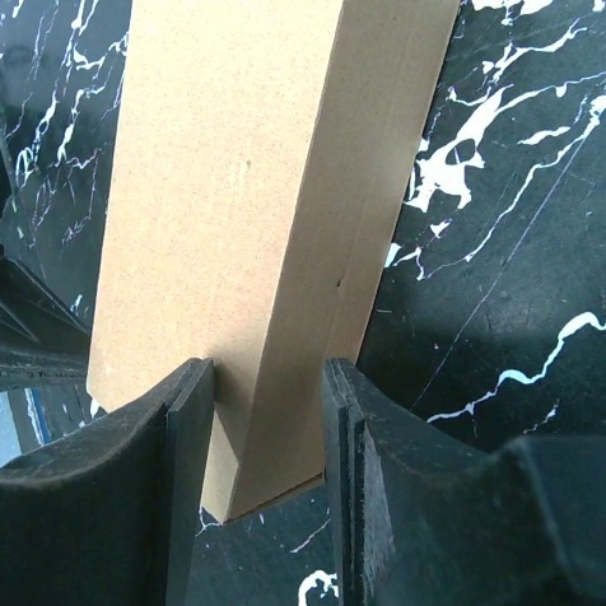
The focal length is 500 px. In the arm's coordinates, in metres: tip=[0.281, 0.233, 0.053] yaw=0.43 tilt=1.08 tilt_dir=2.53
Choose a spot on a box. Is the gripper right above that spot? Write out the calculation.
Box: at (256, 191)
Going straight down, the gripper lands at: (267, 366)
Gap right in the picture ≈ 0.008 m (as if seen from straight overhead; perspective puts the point's pixel left of the landing spot)
Gap up in the picture ≈ 0.049 m
Picture right, in the arm's axes = (cos(yaw), sin(yaw)) = (cos(0.43), sin(0.43)) = (0.909, 0.417)
Picture up, in the arm's axes = (-sin(yaw), cos(yaw)) = (-0.417, 0.909)
Move = gap right × picture right + gap up × picture up = 0.008 × (0.909, 0.417) + 0.049 × (-0.417, 0.909) = (-0.013, 0.048) m
Goal = tip + move = (0.281, 0.233) + (-0.013, 0.048) = (0.268, 0.281) m
Distance to move = √((-0.013)² + 0.048²) = 0.050 m
Lined up (within 0.02 m)? 0.050 ≥ 0.02, so no
